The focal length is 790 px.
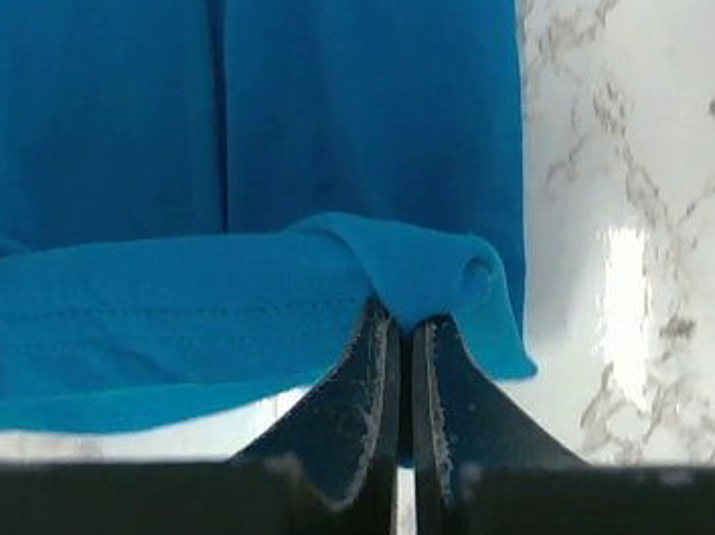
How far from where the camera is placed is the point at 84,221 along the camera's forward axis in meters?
0.318

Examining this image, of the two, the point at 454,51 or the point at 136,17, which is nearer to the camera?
the point at 454,51

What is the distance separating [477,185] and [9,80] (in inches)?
7.36

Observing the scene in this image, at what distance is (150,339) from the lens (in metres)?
0.163

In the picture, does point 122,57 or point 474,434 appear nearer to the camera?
point 474,434

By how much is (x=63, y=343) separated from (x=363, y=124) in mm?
155

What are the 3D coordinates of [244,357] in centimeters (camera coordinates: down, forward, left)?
(1.8, 16.1, 2.2)

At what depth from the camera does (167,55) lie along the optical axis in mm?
306

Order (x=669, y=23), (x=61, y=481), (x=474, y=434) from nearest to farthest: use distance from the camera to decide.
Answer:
1. (x=61, y=481)
2. (x=474, y=434)
3. (x=669, y=23)

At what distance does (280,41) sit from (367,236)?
0.578 ft

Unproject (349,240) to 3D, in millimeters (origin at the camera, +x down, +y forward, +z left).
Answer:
(-5, 147, 1)

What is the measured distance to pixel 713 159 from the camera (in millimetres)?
281

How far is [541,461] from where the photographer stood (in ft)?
0.253

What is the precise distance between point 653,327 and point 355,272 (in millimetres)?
183

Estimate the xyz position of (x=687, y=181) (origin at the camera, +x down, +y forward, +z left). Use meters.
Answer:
(-0.032, 0.285, -0.123)

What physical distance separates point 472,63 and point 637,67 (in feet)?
0.201

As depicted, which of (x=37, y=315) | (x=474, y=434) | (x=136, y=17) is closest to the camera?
(x=474, y=434)

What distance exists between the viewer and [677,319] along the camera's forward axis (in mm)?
293

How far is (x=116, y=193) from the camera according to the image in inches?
12.34

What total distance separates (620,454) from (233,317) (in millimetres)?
203

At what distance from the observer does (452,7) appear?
28.4 cm

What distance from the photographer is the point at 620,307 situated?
11.66 inches

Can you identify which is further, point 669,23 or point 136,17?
point 136,17
